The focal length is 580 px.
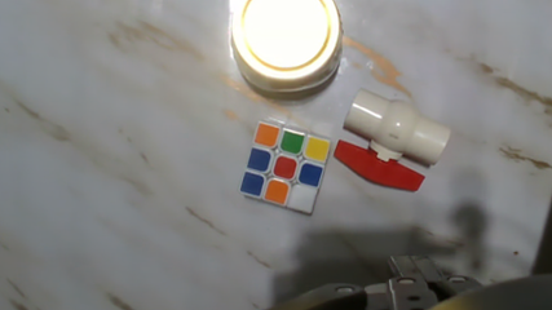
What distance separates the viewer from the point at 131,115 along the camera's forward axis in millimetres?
471

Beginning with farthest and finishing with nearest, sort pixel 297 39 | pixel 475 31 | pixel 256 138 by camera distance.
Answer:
pixel 475 31
pixel 256 138
pixel 297 39

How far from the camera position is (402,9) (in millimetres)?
456

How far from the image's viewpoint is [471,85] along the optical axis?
45.8 centimetres

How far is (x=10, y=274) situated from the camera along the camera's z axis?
484 millimetres

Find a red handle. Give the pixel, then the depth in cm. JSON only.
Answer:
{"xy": [380, 167], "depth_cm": 45.4}

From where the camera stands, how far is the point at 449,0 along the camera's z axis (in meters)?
0.454

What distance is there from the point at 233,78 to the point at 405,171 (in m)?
0.154

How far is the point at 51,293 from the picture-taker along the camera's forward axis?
48.4 centimetres

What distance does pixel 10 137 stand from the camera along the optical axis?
47.7 centimetres

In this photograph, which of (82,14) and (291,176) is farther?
(82,14)

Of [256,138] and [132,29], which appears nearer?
[256,138]

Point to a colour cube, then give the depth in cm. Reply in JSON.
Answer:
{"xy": [286, 164], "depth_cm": 41.5}

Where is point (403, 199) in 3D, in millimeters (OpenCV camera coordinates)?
(103, 36, 467)

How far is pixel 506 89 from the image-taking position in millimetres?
457

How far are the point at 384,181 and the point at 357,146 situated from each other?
35 millimetres

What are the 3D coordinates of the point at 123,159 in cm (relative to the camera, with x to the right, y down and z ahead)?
(-12.1, 0.3, 47.4)

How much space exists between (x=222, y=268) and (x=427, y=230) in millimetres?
167

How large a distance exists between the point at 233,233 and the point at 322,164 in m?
0.106

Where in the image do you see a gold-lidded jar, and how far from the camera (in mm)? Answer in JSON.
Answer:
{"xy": [286, 30], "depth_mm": 377}
